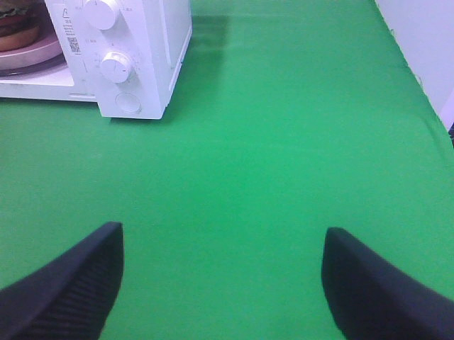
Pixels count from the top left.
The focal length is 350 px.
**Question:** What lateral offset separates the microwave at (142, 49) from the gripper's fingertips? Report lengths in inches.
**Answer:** Best guess: 4.0 in to the left.

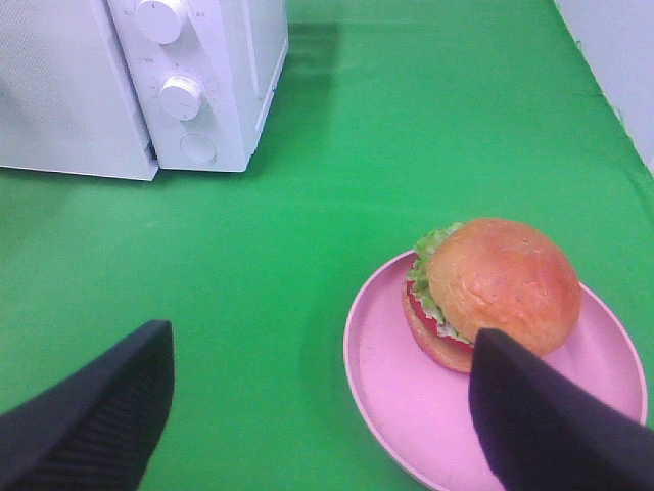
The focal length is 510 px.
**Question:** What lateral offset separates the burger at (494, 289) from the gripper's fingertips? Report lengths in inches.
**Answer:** Best guess: 4.4 in to the right.

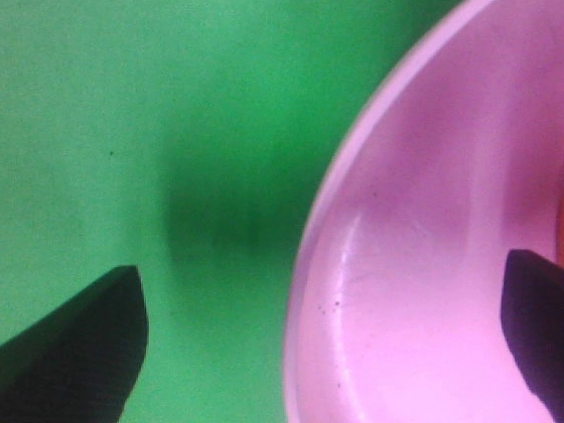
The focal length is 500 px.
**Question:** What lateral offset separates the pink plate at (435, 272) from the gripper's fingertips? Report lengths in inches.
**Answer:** Best guess: 1.3 in to the right.

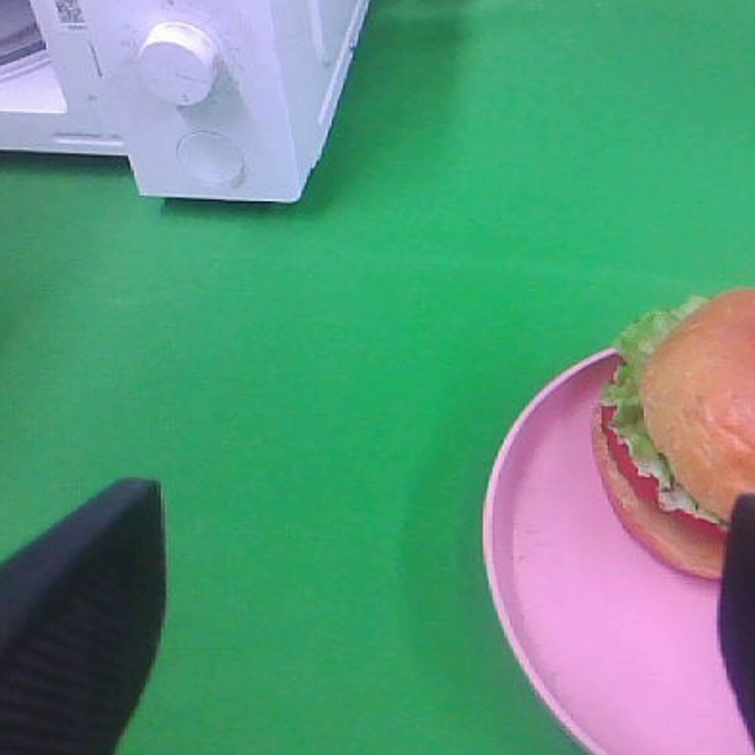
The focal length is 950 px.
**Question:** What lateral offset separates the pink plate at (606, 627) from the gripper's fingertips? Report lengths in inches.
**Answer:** Best guess: 2.4 in to the right.

